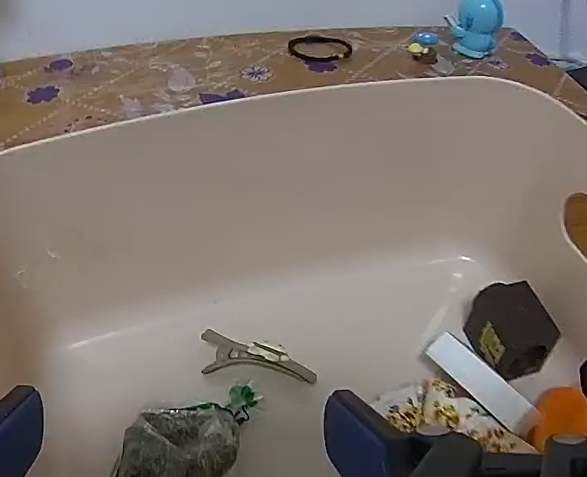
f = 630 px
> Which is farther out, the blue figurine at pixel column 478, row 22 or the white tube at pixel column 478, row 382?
The blue figurine.
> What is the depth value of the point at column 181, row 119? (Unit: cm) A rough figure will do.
26 cm.
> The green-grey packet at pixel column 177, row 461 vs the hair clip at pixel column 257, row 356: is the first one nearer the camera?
Yes.
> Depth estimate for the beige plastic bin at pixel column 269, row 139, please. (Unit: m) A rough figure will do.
0.28 m.
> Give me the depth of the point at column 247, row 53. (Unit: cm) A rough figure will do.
56 cm.
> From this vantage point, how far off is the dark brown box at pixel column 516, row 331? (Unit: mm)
297 mm.
